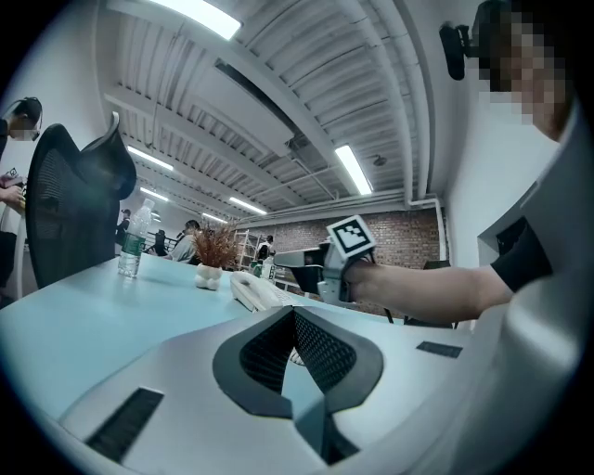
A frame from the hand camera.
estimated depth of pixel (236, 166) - 2.7m
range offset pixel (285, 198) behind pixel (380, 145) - 1.9m
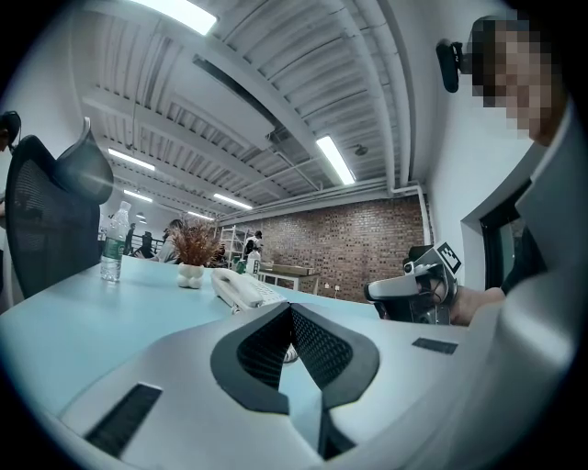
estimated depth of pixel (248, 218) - 5.3m
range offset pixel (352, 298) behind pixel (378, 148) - 0.9m
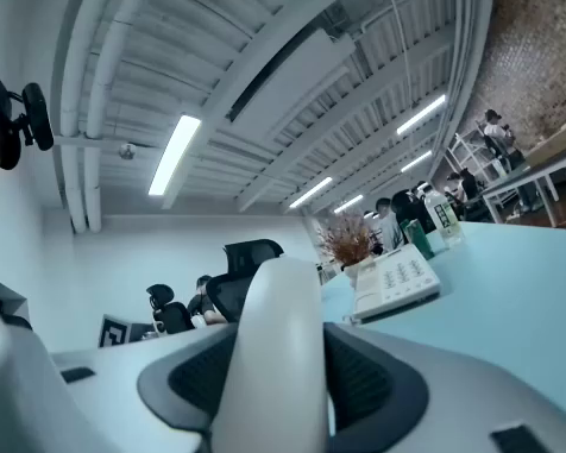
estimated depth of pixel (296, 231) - 5.3m
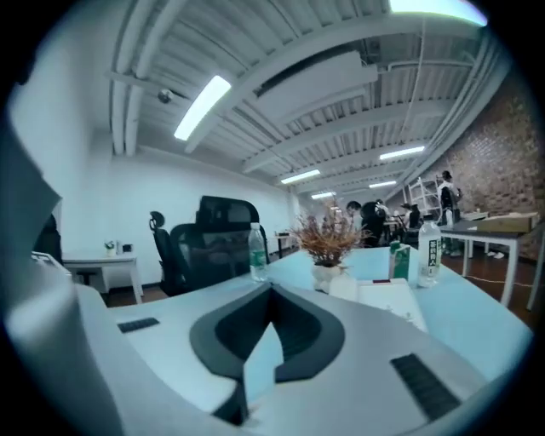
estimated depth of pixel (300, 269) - 0.6m
